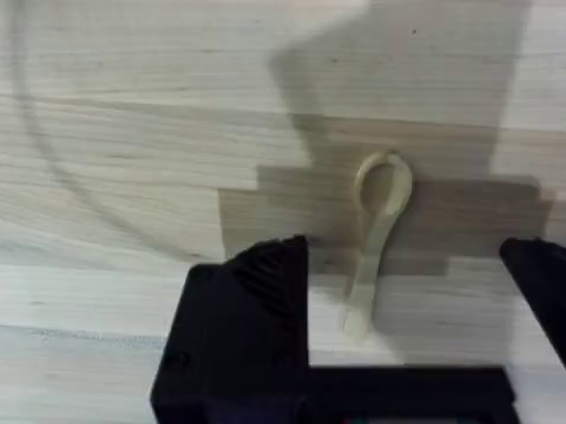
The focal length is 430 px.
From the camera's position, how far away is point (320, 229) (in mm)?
206

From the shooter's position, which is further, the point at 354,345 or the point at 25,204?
the point at 354,345

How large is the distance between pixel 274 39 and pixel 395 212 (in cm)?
9.2

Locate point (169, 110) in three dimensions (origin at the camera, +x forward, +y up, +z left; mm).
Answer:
(185, 43, 48)

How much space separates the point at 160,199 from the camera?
0.207m

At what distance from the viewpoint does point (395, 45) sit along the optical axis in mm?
162

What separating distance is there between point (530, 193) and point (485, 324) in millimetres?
79

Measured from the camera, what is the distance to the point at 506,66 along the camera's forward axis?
6.35 inches

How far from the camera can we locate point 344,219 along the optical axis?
0.664ft

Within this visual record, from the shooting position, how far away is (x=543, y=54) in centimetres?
15.8

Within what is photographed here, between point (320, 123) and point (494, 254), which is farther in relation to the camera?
point (494, 254)

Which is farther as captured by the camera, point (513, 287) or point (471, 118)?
point (513, 287)

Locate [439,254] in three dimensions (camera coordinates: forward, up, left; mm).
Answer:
(207, -21, -77)

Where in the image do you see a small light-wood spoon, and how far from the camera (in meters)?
(377,230), 0.201 meters

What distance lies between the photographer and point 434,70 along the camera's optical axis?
0.542 ft

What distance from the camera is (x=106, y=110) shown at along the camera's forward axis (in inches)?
7.40

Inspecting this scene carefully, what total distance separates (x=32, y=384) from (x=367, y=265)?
0.232 metres
